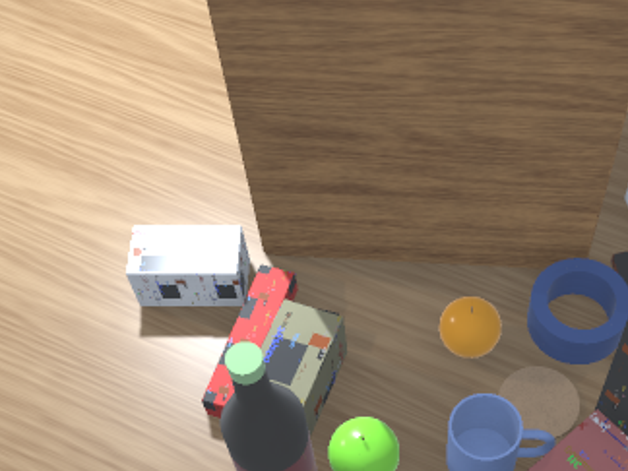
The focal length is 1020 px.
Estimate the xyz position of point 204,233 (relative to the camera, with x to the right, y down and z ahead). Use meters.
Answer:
(-0.123, 0.000, 1.174)

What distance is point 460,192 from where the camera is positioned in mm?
1095

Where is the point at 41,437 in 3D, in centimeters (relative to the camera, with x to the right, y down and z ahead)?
(-29.7, 22.1, 111.9)

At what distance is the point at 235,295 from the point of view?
3.858ft

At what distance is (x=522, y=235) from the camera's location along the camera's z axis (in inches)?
45.01

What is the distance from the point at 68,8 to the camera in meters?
1.504

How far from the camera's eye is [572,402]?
1083mm

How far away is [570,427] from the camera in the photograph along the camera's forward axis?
1066 mm

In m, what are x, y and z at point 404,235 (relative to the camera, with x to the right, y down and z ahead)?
(0.103, 0.001, 1.170)

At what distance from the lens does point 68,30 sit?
1.480m

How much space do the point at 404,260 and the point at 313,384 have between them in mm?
236

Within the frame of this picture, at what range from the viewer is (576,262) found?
3.726 feet

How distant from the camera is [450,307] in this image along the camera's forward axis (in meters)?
1.108
